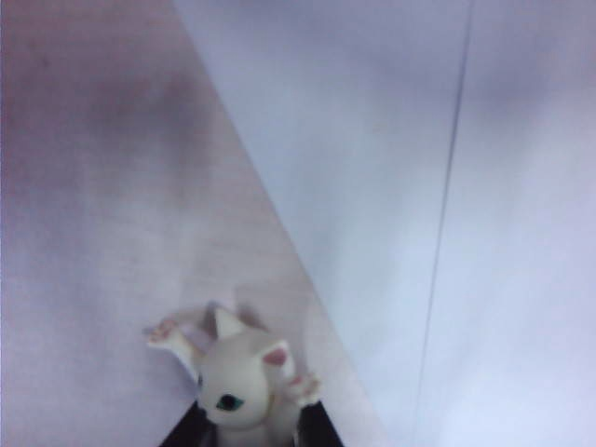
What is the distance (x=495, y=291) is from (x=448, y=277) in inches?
0.46

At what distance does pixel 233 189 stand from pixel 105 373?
55 millimetres

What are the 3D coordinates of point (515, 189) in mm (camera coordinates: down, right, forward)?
(-7, 44, 88)

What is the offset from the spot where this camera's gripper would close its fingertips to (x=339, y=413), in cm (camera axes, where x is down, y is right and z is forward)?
(1.1, 1.8, 1.1)

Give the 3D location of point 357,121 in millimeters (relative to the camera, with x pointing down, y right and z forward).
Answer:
(-19, 10, 82)

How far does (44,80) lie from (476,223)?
8.9 centimetres

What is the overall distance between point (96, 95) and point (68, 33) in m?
0.011

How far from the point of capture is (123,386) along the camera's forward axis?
0.327 feet

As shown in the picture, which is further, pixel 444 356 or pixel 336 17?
pixel 444 356

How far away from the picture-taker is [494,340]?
0.100 m

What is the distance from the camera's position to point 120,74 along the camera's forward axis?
0.256 ft

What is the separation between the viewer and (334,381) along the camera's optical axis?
10.3cm

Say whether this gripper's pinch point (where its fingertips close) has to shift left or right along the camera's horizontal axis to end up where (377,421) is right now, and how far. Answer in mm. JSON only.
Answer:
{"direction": "right", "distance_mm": 28}

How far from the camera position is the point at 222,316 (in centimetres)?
9.1

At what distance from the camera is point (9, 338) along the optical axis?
0.316 ft

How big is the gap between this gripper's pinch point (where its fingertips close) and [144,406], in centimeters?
3.0

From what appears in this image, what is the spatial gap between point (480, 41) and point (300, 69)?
3.3 cm

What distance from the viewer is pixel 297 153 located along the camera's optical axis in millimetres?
84

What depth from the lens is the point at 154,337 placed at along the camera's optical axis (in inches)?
3.62

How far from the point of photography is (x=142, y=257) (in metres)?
0.090

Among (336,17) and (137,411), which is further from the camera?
(137,411)

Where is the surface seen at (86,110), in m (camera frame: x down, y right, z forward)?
(-0.021, -0.041, 0.080)

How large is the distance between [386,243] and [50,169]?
6.9 centimetres
